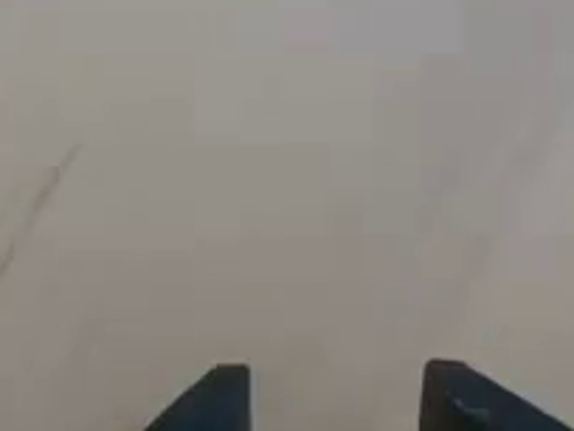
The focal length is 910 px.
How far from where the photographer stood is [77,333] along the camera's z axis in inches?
5.57

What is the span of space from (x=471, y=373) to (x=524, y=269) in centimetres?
5.6

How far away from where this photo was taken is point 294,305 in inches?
5.80

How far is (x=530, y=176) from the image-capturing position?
15.7 cm

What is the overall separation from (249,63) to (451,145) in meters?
0.04

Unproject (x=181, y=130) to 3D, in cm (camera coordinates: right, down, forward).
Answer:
(-1.7, -1.4, 15.0)

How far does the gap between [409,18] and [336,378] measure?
6.3 centimetres

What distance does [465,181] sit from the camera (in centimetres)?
15.5

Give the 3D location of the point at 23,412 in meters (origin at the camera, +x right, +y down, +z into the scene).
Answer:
(-0.041, 0.031, 0.138)

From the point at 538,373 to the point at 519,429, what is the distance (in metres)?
0.07

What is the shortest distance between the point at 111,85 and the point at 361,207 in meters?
0.05

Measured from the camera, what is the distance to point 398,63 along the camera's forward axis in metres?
0.16

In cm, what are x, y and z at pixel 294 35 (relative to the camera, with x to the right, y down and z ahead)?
(0.1, -3.0, 15.6)

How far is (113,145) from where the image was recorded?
14.8 cm

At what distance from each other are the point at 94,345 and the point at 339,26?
6.7 cm

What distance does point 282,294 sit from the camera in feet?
0.48

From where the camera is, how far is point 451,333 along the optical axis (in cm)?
15.0

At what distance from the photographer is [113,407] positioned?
140 mm
